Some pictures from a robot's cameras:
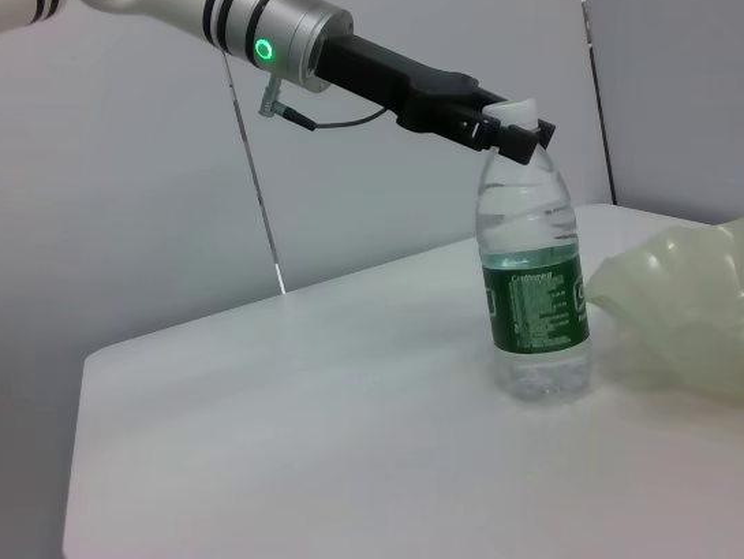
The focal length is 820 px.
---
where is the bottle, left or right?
right

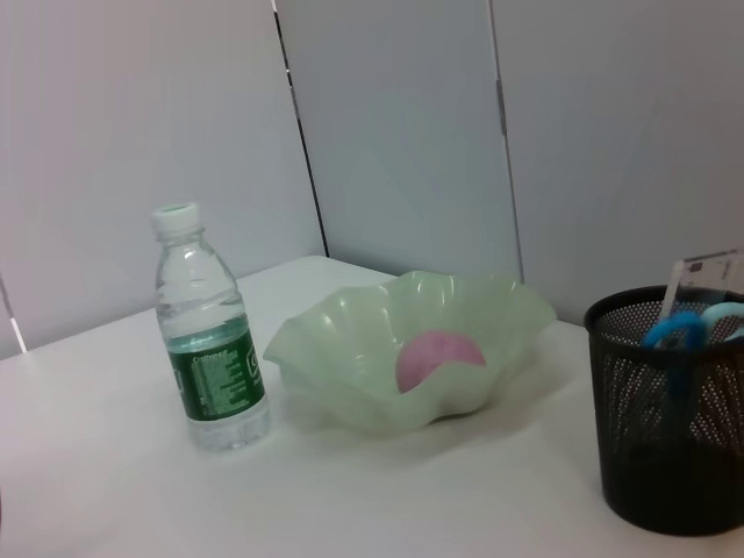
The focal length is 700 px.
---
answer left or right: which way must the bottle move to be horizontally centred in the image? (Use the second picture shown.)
right

